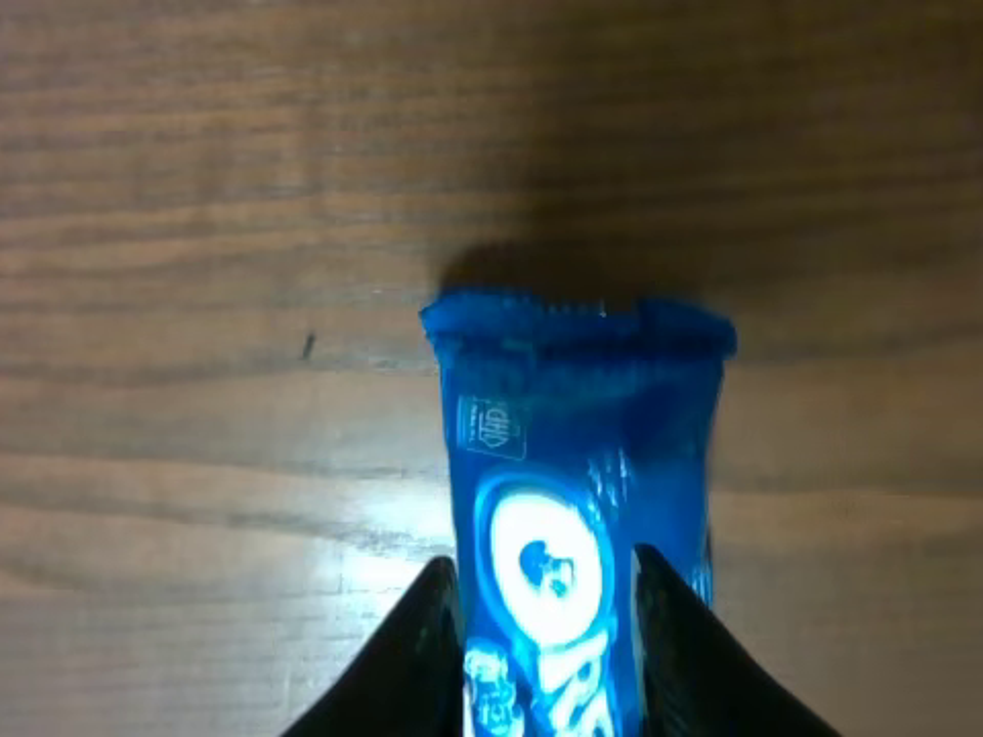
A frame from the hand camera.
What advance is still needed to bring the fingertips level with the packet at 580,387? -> 3.1 cm
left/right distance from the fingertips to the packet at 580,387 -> right 0.9 cm
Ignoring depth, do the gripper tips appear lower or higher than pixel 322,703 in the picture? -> higher
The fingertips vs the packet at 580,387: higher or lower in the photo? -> lower
